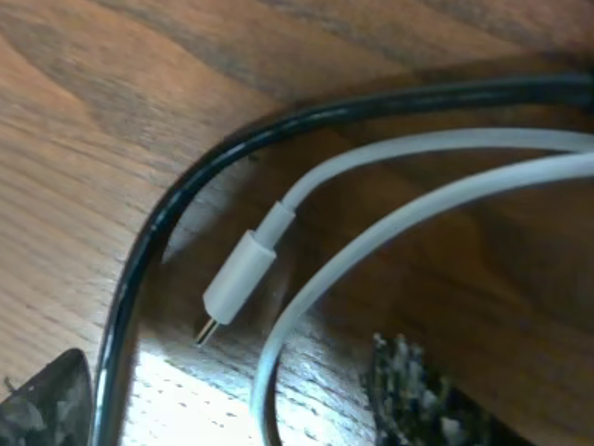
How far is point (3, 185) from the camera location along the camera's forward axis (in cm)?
10.7

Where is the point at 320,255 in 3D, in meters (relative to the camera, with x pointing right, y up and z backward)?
(0.004, -0.006, -0.098)

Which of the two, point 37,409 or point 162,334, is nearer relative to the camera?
point 37,409

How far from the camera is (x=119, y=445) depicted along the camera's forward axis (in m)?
0.113

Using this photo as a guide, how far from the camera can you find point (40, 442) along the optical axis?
0.227ft

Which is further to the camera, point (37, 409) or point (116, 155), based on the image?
point (116, 155)

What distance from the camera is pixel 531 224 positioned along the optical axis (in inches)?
3.57

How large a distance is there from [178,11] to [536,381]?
0.309 feet

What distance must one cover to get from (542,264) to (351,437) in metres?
0.048

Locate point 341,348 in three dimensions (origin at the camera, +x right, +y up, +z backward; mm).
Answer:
(8, -24, -100)

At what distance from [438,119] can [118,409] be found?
0.092 m

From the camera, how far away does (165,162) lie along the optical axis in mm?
100

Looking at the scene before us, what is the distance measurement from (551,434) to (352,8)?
0.083m

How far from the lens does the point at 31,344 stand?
113 millimetres

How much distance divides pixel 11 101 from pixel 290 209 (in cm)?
6.8

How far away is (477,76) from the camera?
88mm

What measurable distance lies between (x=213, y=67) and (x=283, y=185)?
27 millimetres

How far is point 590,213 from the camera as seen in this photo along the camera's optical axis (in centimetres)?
8.9

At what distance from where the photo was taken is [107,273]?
0.349 feet

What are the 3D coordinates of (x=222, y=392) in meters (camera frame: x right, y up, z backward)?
(-0.016, -0.036, -0.106)
